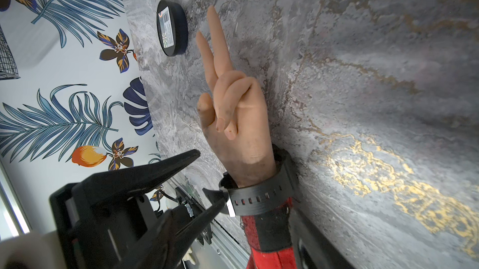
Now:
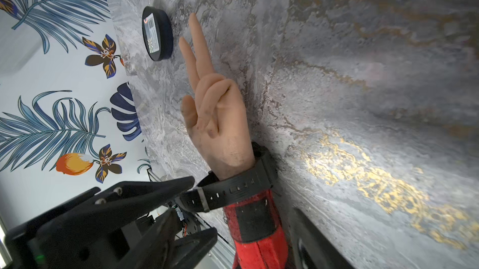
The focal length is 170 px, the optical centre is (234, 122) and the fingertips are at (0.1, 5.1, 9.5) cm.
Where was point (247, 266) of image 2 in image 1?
out of view
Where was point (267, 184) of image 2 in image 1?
[290, 193]
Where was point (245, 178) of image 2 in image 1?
[266, 186]
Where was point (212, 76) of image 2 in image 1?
[232, 73]
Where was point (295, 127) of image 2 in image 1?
[322, 131]
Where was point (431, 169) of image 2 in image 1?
out of view
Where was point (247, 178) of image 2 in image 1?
[269, 186]
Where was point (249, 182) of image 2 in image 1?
[271, 189]
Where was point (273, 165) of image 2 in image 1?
[294, 170]
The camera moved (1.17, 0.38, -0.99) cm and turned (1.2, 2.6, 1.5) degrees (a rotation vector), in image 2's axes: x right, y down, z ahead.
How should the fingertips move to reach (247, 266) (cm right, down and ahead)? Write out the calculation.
Match in image 1: out of view, so can't triangulate
Depth ≈ 16.2 cm
Right of the camera ≈ 1.3 cm
Down from the camera ≈ 12.8 cm
From the fingertips = (right, down, depth) - fingertips = (1.3, 12.8, 16.2) - (0.1, 5.1, 9.5) = (1.2, 7.7, 6.7) cm
Between the fingers? no
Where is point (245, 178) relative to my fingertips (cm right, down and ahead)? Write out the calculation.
Match in image 1: (266, 186)
Lens distortion: small
With the camera's turn undone = (266, 186) rotated by (-1.2, -2.6, -1.5) degrees = (260, 189)
Disparity in x = 260 - 245 = 15 px
Pixels from centre = 260 - 234 = 26 px
Depth = (focal length × move right - pixels from centre × move ahead) / disparity = (170 × 1.17 - 26 × (-0.99)) / 15 = (198.9 - (-25.74)) / 15 = 224.64 / 15 = 15.0 cm
Right of the camera ≈ 1.0 cm
Down from the camera ≈ 4.6 cm
From the fingertips = (right, down, depth) - fingertips = (1.0, 4.6, 15.0) - (0.1, 5.1, 9.5) = (0.9, -0.5, 5.5) cm
Between the fingers? no
